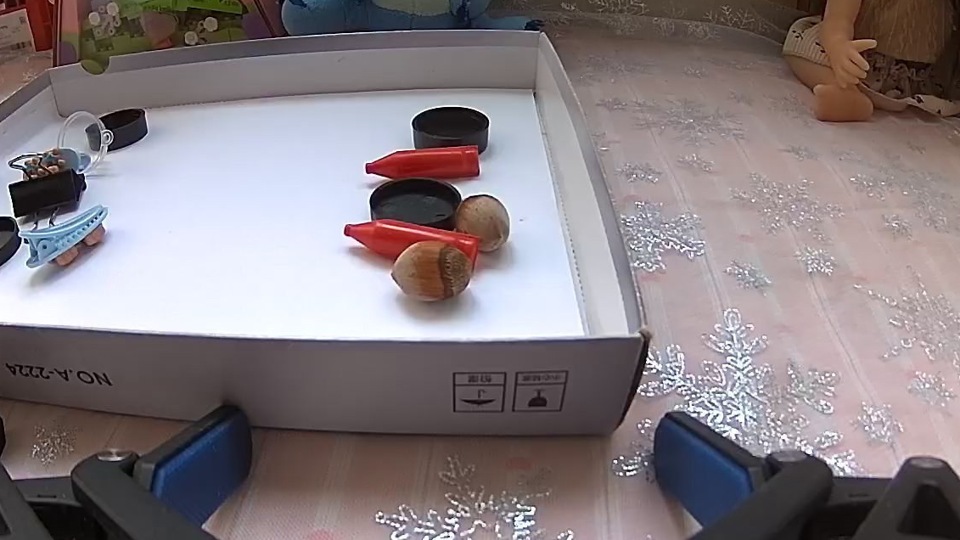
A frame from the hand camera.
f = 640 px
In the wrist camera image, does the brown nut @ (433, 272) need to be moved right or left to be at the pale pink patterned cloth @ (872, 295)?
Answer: Right.
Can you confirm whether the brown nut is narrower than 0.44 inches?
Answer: No.
